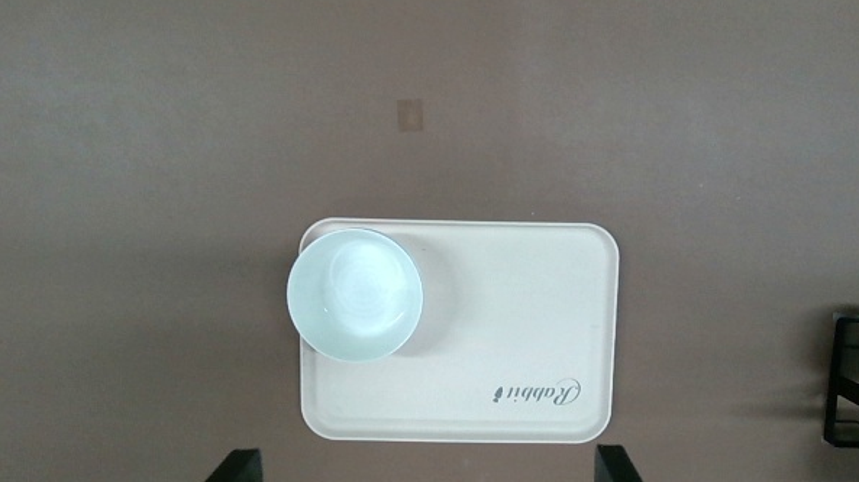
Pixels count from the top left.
Estimate the left/right move needed to align the gripper with the bowl @ (x=354, y=281). [centimetres] Just the number. Use signs: + is right.

-9.7

On which side, left or right, of the fingers is the tray @ (x=506, y=361)?

right

Given the gripper's current pointing direction, how far ahead of the fingertips is the bowl @ (x=354, y=281)? [centimetres] Just the number.

36.9

